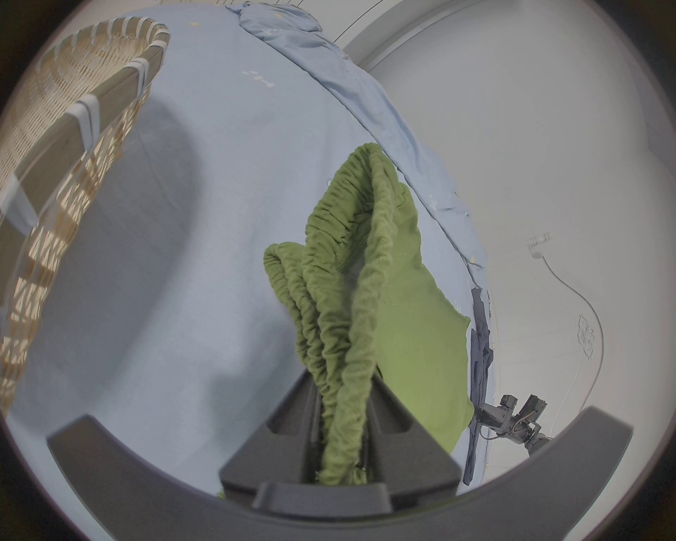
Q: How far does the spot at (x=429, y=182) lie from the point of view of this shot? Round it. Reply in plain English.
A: 17 inches or so.
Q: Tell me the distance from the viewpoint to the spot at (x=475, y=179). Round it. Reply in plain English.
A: I'd estimate 46 inches.
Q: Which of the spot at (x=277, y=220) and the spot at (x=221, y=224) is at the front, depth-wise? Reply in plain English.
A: Looks like the spot at (x=221, y=224).
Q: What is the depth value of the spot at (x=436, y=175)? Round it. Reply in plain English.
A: Maybe 18 inches.
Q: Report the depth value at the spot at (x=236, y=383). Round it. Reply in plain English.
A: It's 3 inches away.
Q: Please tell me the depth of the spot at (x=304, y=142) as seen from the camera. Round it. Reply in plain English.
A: Estimated at 7 inches.
